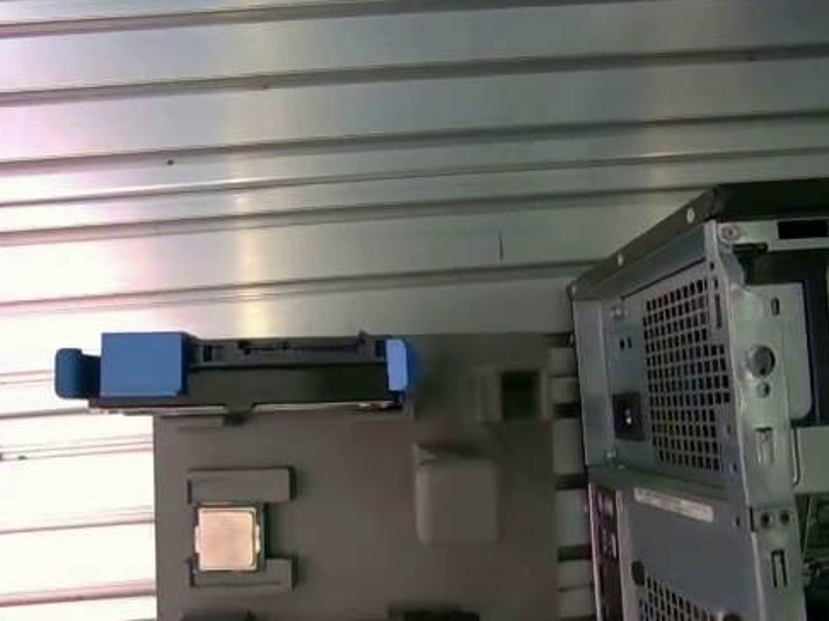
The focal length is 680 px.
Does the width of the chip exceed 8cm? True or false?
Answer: false
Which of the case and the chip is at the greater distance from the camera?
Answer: the chip
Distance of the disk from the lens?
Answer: 22.2cm
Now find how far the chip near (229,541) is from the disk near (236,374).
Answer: 16.0cm
